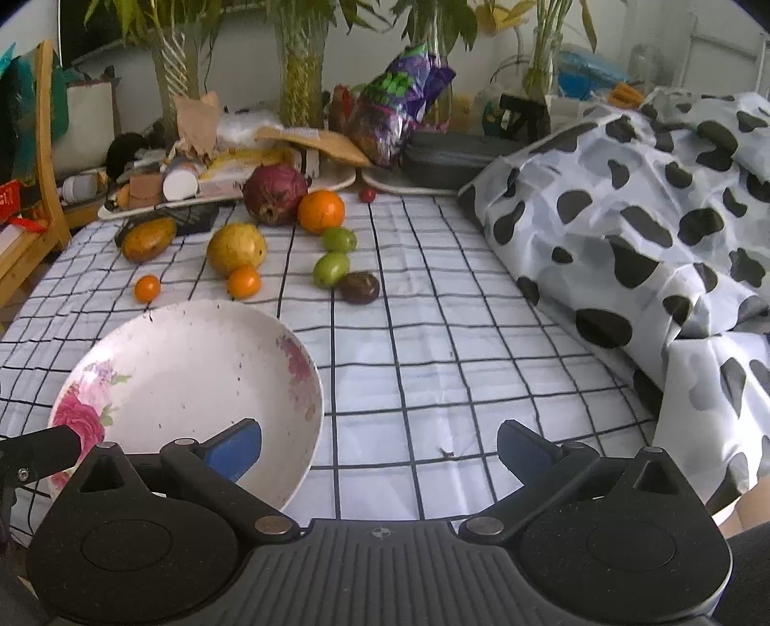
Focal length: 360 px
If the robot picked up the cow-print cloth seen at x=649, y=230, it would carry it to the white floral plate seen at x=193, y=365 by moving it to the left in the frame.
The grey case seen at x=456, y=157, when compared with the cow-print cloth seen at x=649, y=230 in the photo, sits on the left.
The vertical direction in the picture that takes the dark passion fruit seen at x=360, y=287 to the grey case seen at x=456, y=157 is up.
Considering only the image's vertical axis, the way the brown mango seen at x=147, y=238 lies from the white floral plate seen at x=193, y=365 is up.
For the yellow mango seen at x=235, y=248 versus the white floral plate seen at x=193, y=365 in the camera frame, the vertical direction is up.
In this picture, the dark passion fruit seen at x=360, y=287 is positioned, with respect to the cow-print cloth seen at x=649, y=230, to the left.
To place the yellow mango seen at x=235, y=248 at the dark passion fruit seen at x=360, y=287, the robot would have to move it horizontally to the right in the image.
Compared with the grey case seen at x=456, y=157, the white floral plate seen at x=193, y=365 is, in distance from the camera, closer.
